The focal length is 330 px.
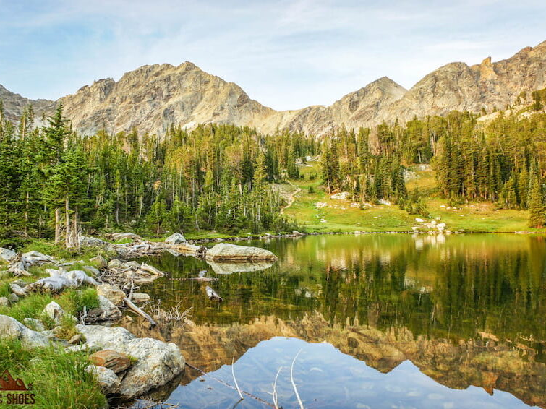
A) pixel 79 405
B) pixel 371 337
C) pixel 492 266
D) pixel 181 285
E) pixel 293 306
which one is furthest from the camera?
pixel 492 266

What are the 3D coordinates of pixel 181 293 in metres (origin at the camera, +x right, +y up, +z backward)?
(-6.49, -6.35, -23.27)

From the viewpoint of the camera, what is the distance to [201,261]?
42.0 m

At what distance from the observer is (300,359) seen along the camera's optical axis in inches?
499

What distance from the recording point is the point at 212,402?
9464 mm

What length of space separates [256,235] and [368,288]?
55.6 metres

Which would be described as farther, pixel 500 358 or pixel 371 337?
pixel 371 337

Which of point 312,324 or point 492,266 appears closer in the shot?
point 312,324

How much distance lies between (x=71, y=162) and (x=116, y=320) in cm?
2375

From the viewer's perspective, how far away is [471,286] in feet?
80.6

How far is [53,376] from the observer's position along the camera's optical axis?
7817 mm

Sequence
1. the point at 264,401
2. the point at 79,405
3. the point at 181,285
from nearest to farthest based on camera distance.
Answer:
the point at 79,405 → the point at 264,401 → the point at 181,285

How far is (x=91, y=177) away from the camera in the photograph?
77304 millimetres

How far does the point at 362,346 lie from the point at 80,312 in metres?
13.3

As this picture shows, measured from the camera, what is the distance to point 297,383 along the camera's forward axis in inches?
428

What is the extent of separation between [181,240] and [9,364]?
5296 cm

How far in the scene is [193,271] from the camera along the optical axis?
33.1 meters

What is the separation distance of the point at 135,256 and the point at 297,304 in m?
31.8

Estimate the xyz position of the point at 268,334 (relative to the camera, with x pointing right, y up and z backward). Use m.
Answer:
(-0.19, -6.08, -15.20)

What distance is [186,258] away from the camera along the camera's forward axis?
44920 millimetres

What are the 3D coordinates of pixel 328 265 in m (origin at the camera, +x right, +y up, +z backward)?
(6.24, -6.86, -36.42)

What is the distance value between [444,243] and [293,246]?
2787 cm

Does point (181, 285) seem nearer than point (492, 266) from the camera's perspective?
Yes
